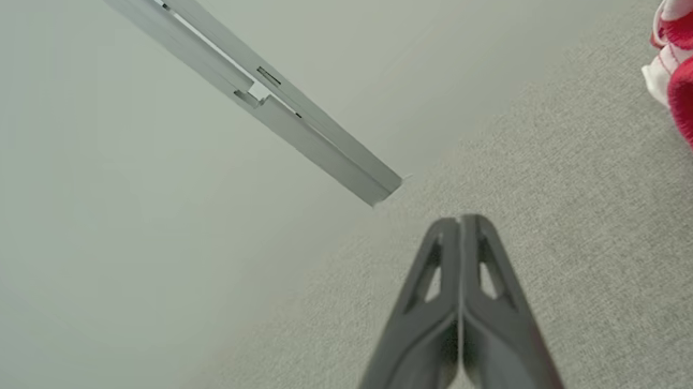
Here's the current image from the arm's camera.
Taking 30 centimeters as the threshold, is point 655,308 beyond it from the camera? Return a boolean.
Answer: false
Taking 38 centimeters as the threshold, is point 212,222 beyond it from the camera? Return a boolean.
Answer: true
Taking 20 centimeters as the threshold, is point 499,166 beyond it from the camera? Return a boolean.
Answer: true
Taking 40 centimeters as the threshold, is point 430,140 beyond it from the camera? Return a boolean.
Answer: true
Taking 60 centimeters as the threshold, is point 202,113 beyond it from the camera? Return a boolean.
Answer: true
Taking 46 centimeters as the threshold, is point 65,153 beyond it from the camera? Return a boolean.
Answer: true
